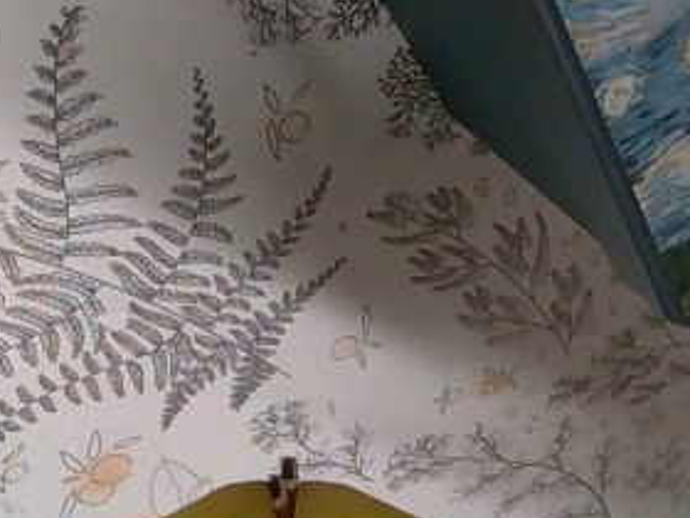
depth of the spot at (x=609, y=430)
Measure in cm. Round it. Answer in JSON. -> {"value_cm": 35}
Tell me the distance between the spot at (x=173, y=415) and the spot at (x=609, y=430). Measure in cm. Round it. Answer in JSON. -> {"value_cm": 18}
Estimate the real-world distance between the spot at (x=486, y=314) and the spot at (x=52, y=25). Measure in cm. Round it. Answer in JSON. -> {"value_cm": 16}
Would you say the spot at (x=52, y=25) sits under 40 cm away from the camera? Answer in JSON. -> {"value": true}
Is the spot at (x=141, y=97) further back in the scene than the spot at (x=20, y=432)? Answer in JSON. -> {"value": false}
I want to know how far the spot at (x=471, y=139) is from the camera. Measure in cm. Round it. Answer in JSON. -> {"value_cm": 23}
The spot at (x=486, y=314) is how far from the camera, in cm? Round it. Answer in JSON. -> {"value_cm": 28}
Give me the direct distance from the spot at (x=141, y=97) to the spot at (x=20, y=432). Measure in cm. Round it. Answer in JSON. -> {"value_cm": 9}
